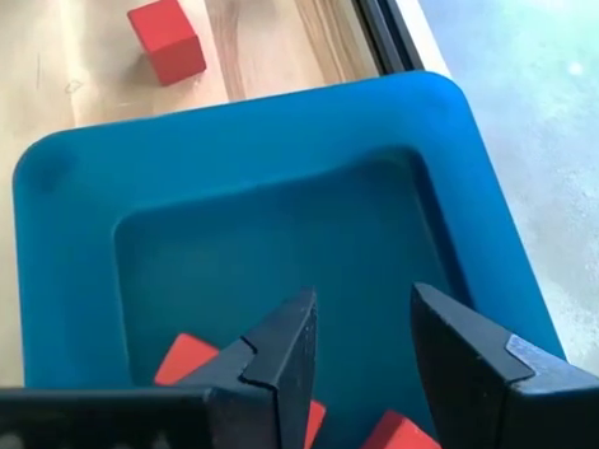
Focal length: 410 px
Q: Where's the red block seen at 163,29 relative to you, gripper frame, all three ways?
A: left by 100 mm / up by 80 mm / forward by 151 mm
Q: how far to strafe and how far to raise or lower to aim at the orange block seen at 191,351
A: left by 72 mm / down by 62 mm
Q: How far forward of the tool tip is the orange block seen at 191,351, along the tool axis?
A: 60 mm
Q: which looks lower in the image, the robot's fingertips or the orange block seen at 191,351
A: the orange block seen at 191,351
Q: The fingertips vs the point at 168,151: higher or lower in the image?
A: lower
